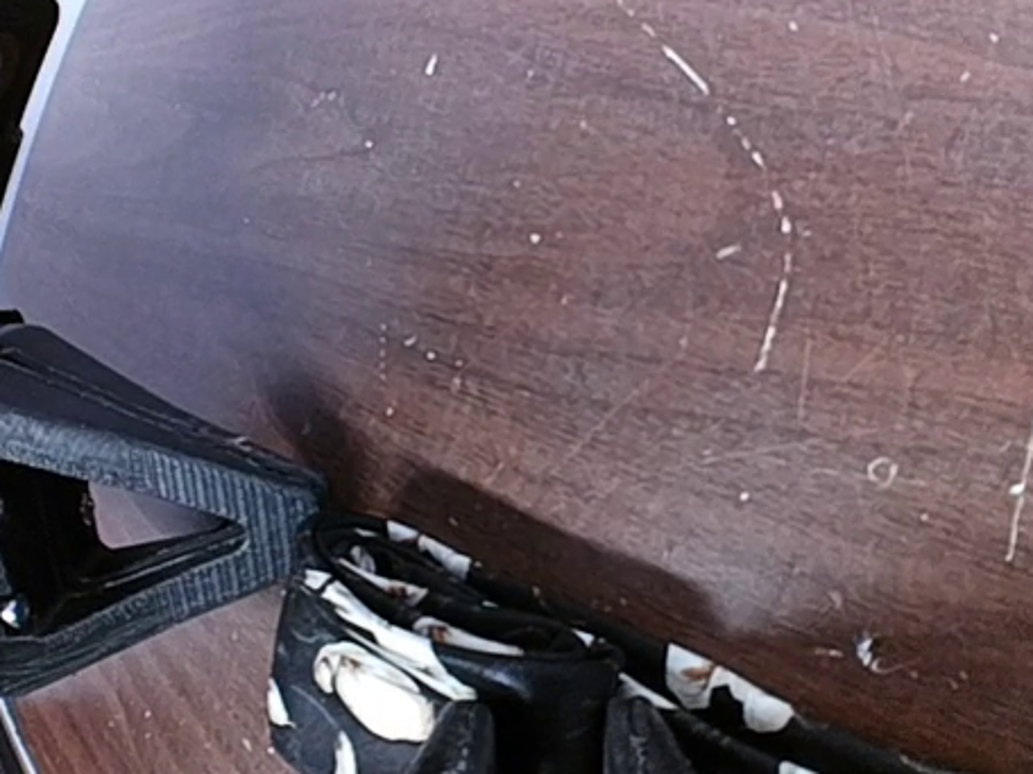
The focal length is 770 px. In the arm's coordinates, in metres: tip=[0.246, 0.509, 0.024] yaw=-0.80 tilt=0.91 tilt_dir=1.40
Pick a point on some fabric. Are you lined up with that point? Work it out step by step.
Fabric: pixel (399, 630)
Where the gripper would land, going straight down: (550, 735)
Error right in the picture ≈ -0.016 m
Error up in the picture ≈ 0.014 m
Picture right, in the arm's axes = (cos(yaw), sin(yaw)) = (cos(-0.80), sin(-0.80)) = (0.697, -0.717)
Picture up, in the arm's axes = (-sin(yaw), cos(yaw)) = (0.717, 0.697)
Move = error right × picture right + error up × picture up = -0.016 × (0.697, -0.717) + 0.014 × (0.717, 0.697) = (-0.001, 0.021) m
New position = tip + move = (0.246, 0.509) + (-0.001, 0.021) = (0.245, 0.530) m
Distance to move = √((-0.001)² + 0.021²) = 0.021 m
Lined up (within 0.02 m)? 0.021 ≥ 0.02, so no
